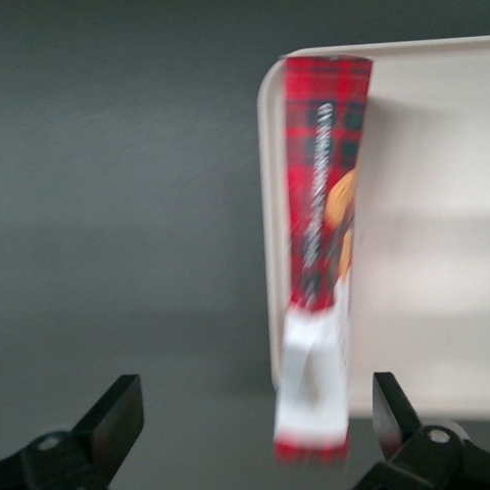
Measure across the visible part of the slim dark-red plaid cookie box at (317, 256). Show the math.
Real size ~ 20.2 cm
Edge pixels: (306, 458), (328, 57)
Size in the image = sqrt((328 - 306)**2 + (458 - 57)**2) = 402 px
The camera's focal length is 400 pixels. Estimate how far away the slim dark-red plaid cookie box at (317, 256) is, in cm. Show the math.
Distance from the camera = focal length * real size / size in the image = 400 * 20.2 / 402 = 20.1 cm
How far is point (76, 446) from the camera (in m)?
0.102
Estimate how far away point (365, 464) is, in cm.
33.4
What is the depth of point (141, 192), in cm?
30.6
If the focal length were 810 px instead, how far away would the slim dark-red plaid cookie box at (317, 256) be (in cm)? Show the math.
Distance from the camera = focal length * real size / size in the image = 810 * 20.2 / 402 = 40.7 cm
